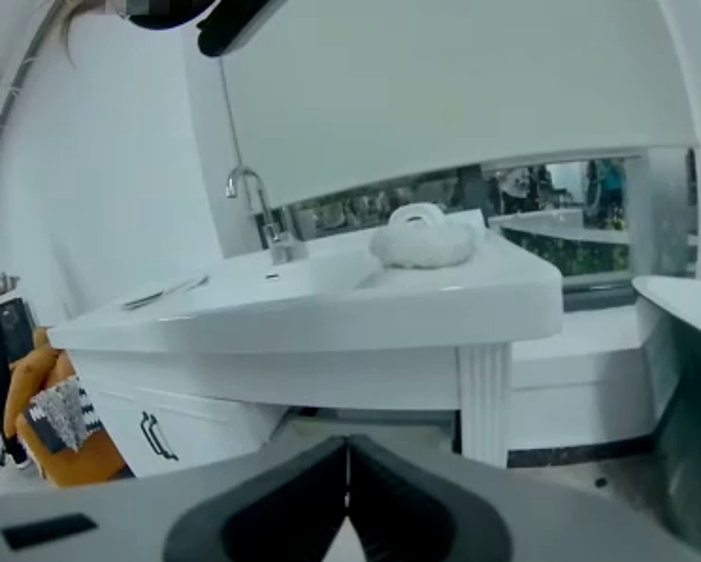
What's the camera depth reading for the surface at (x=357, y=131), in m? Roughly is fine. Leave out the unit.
0.80
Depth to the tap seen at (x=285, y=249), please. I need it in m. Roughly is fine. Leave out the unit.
0.73
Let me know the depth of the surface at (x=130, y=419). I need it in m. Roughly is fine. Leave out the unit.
0.51
